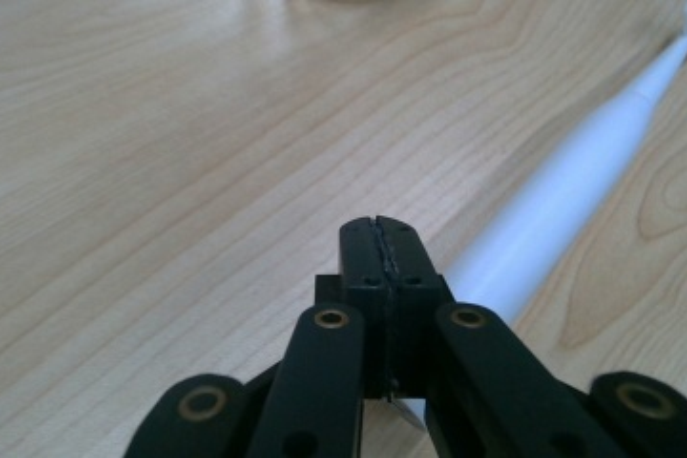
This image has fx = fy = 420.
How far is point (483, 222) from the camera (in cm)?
15.6
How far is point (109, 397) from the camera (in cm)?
12.7
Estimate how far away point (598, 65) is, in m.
0.191
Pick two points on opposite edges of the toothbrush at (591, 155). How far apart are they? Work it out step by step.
Physical size ≈ 2.5 cm
Opposite edges: (569, 136), (619, 178)
Size in pixels = √((619 − 569)² + (178 − 136)²) = 65 px
